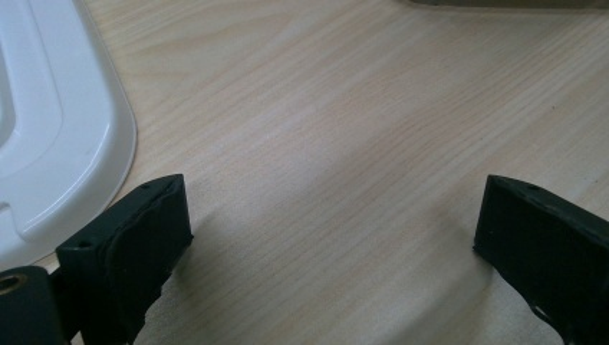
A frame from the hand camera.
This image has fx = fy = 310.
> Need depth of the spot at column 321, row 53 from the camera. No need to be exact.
5 inches
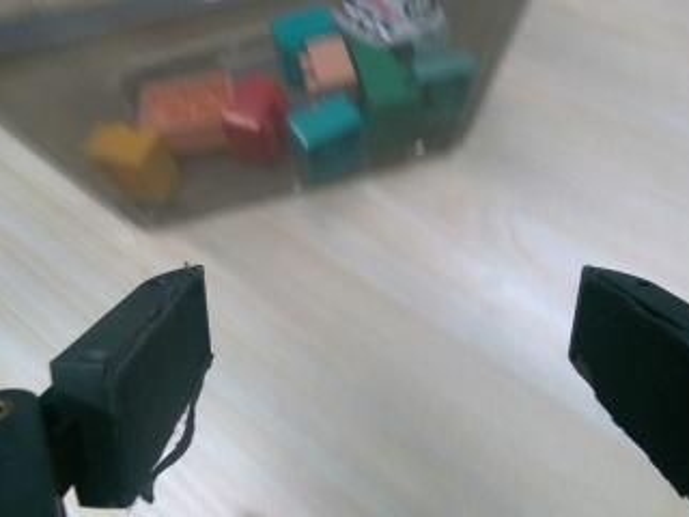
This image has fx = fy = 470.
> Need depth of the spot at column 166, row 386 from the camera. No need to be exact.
3 inches
